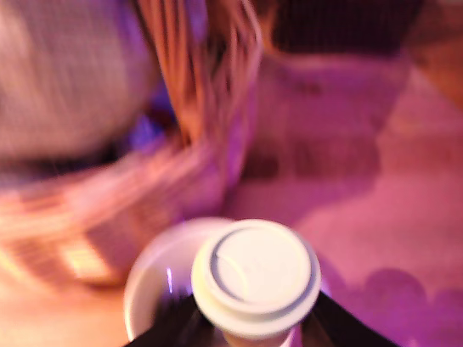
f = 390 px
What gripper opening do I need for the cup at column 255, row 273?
3.1 centimetres
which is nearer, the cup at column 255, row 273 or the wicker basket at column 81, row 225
the cup
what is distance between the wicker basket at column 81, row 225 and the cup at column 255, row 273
10.1 centimetres
